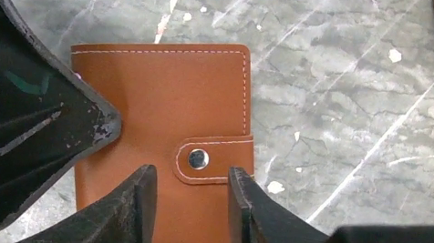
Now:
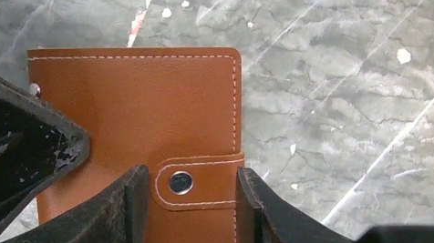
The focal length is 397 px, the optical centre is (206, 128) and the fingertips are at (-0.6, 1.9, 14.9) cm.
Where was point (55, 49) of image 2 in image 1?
[94, 44]
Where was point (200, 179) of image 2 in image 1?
[214, 157]
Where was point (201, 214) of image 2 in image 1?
[216, 188]
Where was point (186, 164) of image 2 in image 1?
[203, 142]
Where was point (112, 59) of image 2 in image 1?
[141, 53]
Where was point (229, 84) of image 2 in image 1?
[239, 75]
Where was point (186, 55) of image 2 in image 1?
[203, 50]
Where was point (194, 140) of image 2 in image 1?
[210, 123]
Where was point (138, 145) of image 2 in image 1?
[161, 126]
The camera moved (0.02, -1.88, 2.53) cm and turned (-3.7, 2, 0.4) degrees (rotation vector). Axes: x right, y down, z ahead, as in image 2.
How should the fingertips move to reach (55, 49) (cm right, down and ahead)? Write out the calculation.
In image 1: (94, 44)
Lens distortion: small
Corrected for the turn = (94, 44) rotated by (3.7, -2, -0.4) degrees = (76, 17)
Disparity in y = 17 − 49 = -32 px
Pixels from centre = 17 − 128 = -111 px
Depth = (focal length × move down − pixels from centre × move ahead) / disparity = (397 × (-1.88) − (-111) × 2.53) / (-32) = (-746.36 − (-280.83)) / (-32) = -465.53 / (-32) = 14.5 cm
Right of the camera = (x − centre x) × depth / focal length = (55 − 206) × 14.5 / 397 = -5.5 cm
Down from the camera = (y − centre y) × depth / focal length = (49 − 128) × 14.5 / 397 = -2.9 cm
From the fingertips = (right, down, depth) − fingertips = (-5.5, -2.9, 14.5) − (-0.6, 1.9, 14.9) = (-4.9, -4.8, -0.4) cm
Is that point where the fingertips would close? no
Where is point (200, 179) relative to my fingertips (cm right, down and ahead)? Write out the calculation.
In image 1: (214, 157)
Lens distortion: small
Corrected for the turn = (214, 157) rotated by (3.7, -2, -0.4) degrees = (200, 131)
Disparity in y = 131 − 179 = -48 px
Pixels from centre = 131 − 128 = 3 px
Depth = (focal length × move down − pixels from centre × move ahead) / disparity = (397 × (-1.88) − 3 × 2.53) / (-48) = (-746.36 − 7.59) / (-48) = -753.95 / (-48) = 15.7 cm
Right of the camera = (x − centre x) × depth / focal length = (200 − 206) × 15.7 / 397 = -0.2 cm
Down from the camera = (y − centre y) × depth / focal length = (179 − 128) × 15.7 / 397 = 2.0 cm
From the fingertips = (right, down, depth) − fingertips = (-0.2, 2.0, 15.7) − (-0.6, 1.9, 14.9) = (0.4, 0.1, 0.8) cm
Is that point where the fingertips would close? yes
